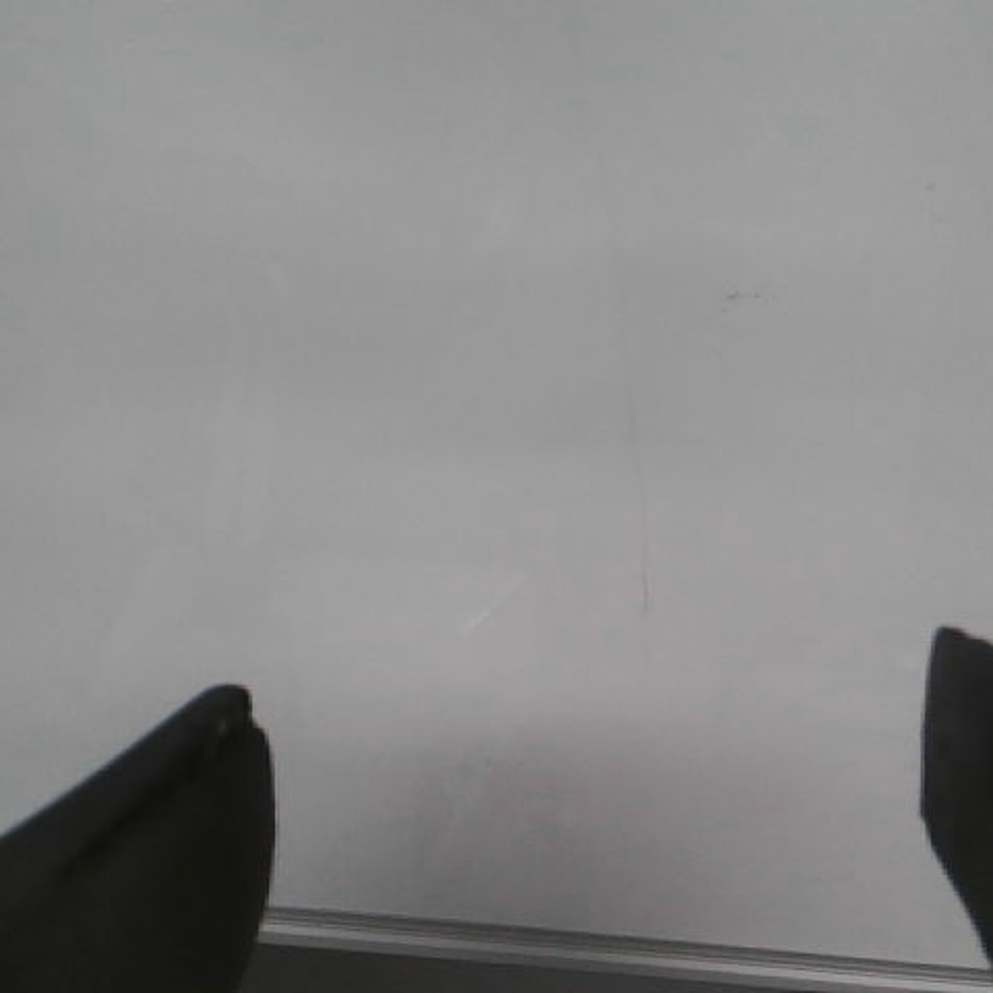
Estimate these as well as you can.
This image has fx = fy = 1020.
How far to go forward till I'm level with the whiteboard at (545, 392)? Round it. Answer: 18 cm.
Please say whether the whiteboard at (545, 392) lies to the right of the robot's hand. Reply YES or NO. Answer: NO.
